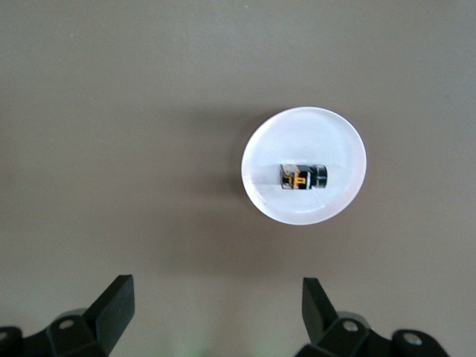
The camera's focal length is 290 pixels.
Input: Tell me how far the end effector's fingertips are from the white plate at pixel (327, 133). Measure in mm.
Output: About 324 mm
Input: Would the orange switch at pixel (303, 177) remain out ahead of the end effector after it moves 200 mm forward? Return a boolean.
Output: True
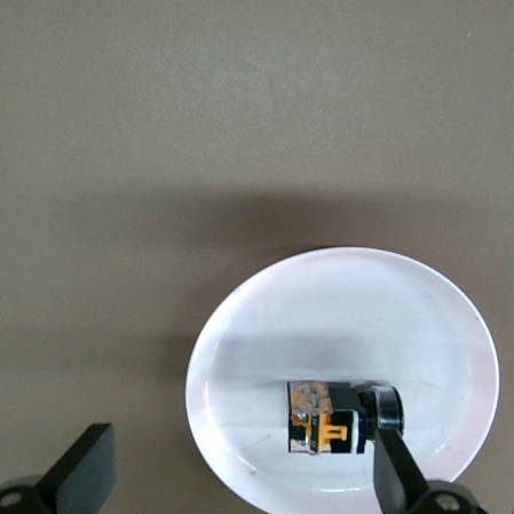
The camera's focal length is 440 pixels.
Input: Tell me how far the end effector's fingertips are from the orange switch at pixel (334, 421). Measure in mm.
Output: About 96 mm
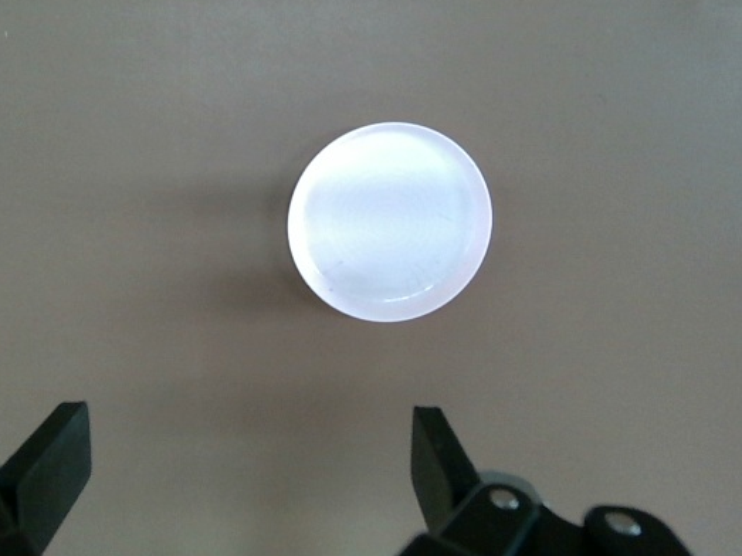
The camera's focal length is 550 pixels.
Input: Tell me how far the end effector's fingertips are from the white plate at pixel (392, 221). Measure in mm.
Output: About 368 mm
